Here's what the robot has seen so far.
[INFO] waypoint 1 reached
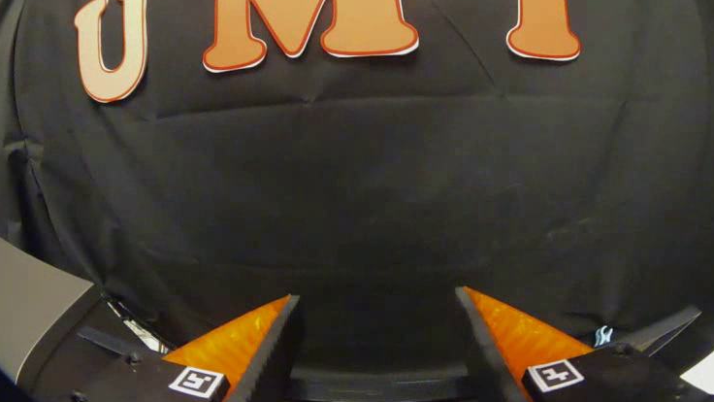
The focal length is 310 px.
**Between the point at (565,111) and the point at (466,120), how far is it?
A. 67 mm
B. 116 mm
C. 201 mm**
C

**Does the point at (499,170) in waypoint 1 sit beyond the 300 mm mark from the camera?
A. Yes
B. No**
A

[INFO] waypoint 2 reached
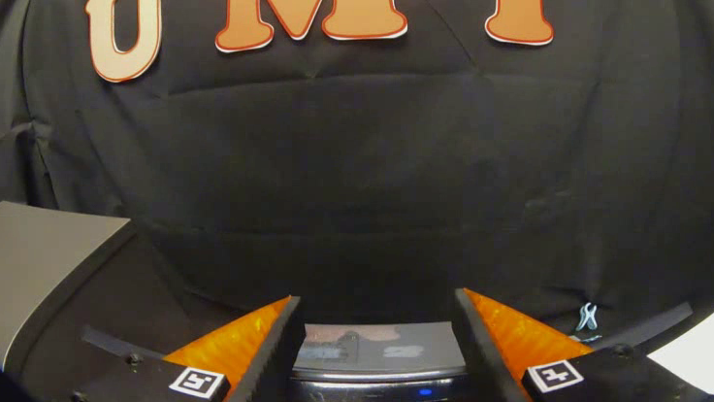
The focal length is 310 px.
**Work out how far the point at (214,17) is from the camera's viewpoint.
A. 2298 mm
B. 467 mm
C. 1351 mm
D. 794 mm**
B

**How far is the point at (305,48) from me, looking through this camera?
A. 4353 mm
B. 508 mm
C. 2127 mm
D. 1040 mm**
B

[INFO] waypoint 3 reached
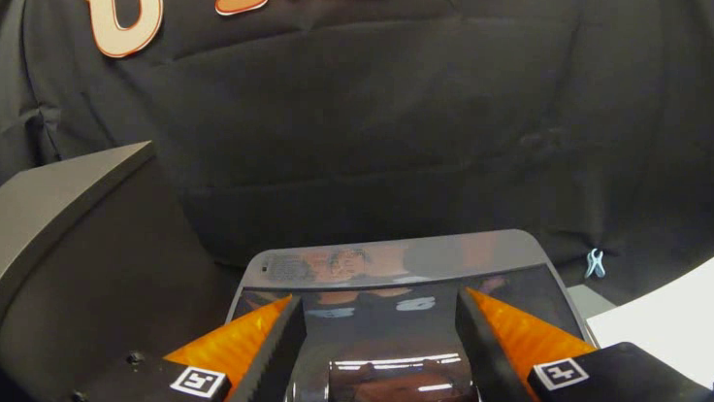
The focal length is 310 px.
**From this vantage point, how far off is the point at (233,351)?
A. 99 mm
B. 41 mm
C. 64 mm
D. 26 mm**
A

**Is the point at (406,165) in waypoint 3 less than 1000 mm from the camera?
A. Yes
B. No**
A

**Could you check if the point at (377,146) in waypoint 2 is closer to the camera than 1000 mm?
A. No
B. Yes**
B

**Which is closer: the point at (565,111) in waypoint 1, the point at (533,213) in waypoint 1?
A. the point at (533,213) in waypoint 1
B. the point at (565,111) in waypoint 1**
B

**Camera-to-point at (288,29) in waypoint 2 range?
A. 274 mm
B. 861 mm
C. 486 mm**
C

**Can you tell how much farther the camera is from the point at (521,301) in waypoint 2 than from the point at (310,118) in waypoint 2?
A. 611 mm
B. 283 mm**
B

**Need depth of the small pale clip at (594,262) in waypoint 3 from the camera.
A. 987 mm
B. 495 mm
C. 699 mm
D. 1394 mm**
A

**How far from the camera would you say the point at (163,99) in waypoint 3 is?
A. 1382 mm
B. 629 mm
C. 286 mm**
B

